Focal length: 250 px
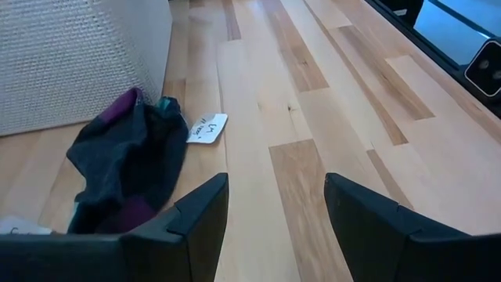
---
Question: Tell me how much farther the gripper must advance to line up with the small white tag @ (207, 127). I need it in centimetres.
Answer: 17.1cm

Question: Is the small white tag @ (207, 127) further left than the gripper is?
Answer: yes

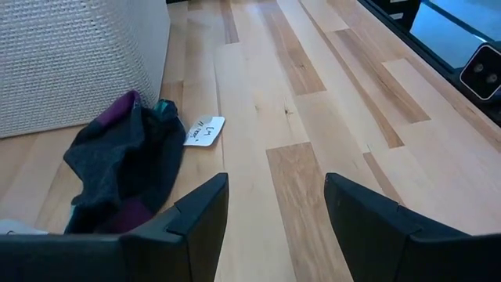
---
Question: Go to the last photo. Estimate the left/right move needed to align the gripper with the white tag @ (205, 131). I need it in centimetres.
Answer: left 6.3cm

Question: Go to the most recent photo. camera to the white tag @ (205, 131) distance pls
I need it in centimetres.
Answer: 27.9cm

